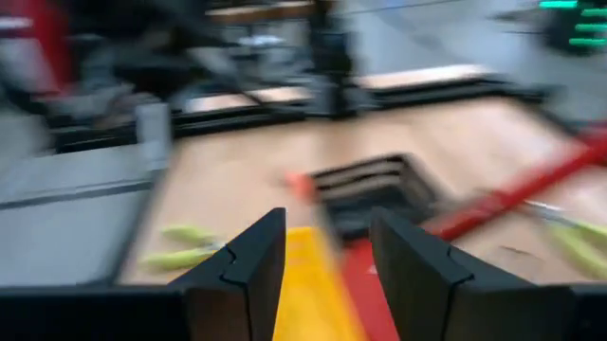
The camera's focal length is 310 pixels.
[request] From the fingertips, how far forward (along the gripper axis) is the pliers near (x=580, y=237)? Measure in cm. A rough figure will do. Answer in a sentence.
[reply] In the pointing direction, the distance still to close between the jaws and the pliers near (x=580, y=237) is 22 cm.
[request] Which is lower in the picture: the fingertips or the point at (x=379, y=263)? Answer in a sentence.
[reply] In the picture, the point at (x=379, y=263) appears lower than the fingertips.
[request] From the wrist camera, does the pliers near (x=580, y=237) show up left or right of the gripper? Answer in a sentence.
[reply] Relative to the gripper, the pliers near (x=580, y=237) are on the right.
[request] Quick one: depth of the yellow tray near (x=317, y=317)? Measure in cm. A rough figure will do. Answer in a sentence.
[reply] Looking through the camera, the yellow tray is about 33 cm away.
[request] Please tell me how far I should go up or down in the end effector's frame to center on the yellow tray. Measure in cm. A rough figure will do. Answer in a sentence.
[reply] To bring the jaws onto the yellow tray vertically in the wrist view, the gripper should travel 21 cm down.
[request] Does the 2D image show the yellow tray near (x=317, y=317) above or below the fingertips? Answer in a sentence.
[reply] In the 2D image, the yellow tray near (x=317, y=317) is below the fingertips.
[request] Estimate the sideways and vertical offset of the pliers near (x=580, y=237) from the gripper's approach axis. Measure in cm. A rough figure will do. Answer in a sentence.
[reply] To center the pliers near (x=580, y=237) on the tool axis, the gripper moves 32 cm right and 15 cm down.
